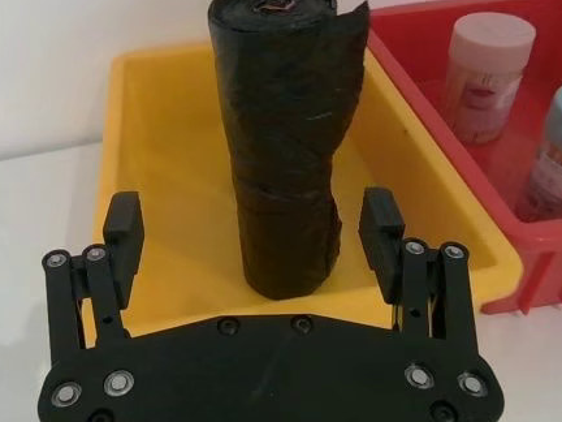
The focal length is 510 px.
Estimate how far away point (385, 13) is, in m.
0.402
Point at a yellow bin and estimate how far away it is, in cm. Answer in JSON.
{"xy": [164, 145], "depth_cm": 38.9}
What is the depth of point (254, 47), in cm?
18.3
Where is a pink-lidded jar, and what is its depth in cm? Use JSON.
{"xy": [491, 44], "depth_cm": 32.9}
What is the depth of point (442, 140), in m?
0.277
